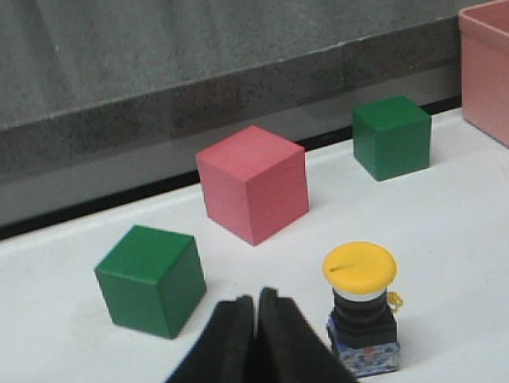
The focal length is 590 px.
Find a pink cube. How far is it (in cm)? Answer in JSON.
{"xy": [251, 172], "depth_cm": 42.5}
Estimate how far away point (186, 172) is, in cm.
53.0
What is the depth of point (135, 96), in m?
0.466
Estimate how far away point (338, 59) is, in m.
0.507
